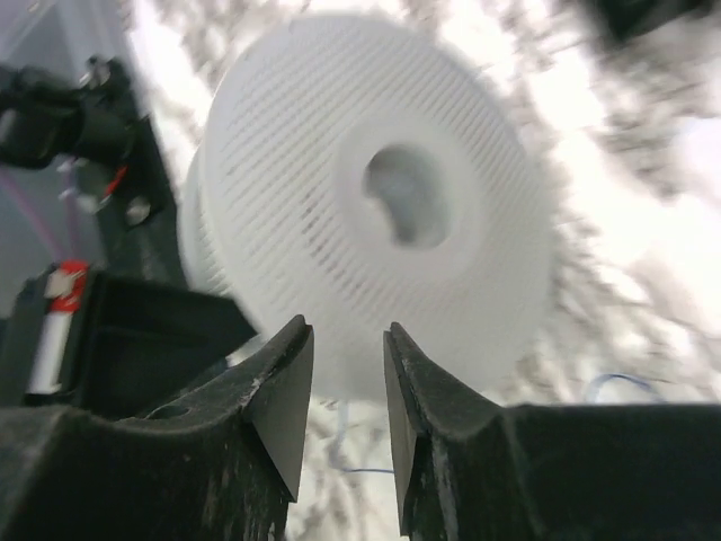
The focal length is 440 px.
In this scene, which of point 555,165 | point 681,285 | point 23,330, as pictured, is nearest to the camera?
point 23,330

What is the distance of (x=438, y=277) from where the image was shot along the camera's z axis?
211 millimetres

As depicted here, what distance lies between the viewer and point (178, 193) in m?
0.465

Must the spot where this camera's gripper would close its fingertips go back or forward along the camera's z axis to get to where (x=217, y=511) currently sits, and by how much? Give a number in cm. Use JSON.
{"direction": "back", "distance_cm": 8.5}

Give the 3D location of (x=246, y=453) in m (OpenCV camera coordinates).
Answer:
(-0.020, 0.031, 0.075)

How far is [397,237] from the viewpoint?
0.714 feet

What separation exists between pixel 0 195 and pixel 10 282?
0.416ft

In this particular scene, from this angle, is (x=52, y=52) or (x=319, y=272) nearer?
(x=319, y=272)

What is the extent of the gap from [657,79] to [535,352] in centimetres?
19.2

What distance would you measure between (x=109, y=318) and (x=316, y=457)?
9.81 inches

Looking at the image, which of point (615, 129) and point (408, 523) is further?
point (615, 129)

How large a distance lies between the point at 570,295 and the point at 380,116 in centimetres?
18.1

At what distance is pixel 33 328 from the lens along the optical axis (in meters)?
0.157

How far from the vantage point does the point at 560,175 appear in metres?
0.301

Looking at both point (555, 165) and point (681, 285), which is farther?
point (555, 165)

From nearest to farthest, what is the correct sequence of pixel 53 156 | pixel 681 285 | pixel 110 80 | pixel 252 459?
pixel 252 459 → pixel 681 285 → pixel 53 156 → pixel 110 80

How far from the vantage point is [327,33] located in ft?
0.685

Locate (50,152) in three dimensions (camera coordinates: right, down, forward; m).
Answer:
(-0.293, -0.113, 0.406)

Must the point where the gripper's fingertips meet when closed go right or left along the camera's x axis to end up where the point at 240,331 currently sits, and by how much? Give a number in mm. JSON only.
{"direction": "left", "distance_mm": 55}

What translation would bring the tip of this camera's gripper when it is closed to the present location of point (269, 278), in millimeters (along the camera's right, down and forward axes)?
(-30, -17, 20)

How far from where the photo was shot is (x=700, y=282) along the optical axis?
264mm

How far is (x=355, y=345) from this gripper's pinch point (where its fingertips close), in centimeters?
3.5

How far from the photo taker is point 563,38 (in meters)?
0.302

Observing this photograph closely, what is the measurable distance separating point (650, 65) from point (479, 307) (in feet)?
0.669

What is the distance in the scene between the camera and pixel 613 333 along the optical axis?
28.4 centimetres

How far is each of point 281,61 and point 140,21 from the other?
0.431 m

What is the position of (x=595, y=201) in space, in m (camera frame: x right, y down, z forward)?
(0.153, -0.048, 0.291)
